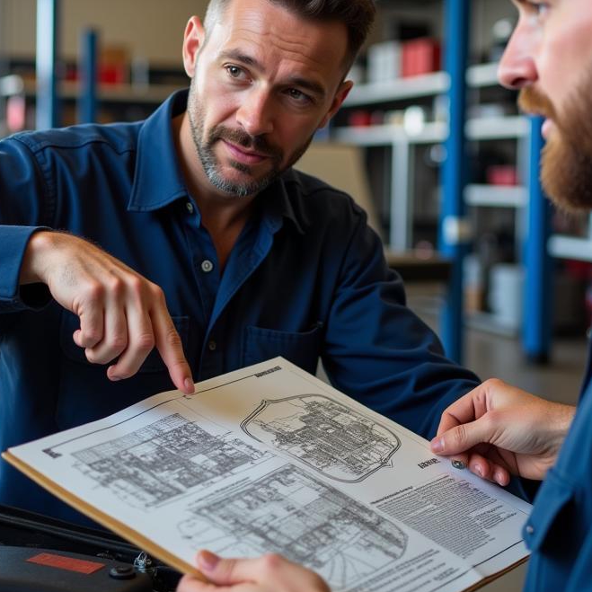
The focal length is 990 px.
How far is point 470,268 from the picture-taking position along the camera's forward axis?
7655 mm

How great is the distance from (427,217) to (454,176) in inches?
158

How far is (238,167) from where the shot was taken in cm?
146

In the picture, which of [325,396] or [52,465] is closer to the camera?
[52,465]

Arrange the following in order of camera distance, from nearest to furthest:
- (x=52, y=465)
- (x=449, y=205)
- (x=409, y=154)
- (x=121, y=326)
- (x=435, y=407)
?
(x=52, y=465) < (x=121, y=326) < (x=435, y=407) < (x=449, y=205) < (x=409, y=154)

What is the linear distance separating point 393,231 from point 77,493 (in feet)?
25.7

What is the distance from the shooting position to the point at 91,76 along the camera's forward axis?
6695 mm

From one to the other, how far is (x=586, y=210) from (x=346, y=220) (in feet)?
2.53

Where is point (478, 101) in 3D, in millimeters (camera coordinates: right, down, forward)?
(1418, -1515, 7606)

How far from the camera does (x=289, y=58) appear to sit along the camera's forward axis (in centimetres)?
146

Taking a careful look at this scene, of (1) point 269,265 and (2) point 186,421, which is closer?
(2) point 186,421

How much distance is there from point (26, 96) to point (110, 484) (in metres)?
8.91

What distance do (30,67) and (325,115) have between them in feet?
30.0

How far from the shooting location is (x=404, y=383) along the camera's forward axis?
145 cm

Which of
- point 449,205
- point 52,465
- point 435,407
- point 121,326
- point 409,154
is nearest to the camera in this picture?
point 52,465

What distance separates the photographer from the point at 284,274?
4.99 feet

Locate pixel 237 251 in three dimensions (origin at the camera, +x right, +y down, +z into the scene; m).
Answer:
(-0.09, -0.07, 1.48)

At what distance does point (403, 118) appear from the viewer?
812 cm

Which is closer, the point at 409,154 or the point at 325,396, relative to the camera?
the point at 325,396

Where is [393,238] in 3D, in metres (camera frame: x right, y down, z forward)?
(0.85, -0.50, 8.66)

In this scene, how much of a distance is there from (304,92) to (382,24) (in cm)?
948

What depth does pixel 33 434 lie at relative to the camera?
1.37 metres

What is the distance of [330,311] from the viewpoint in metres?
1.56
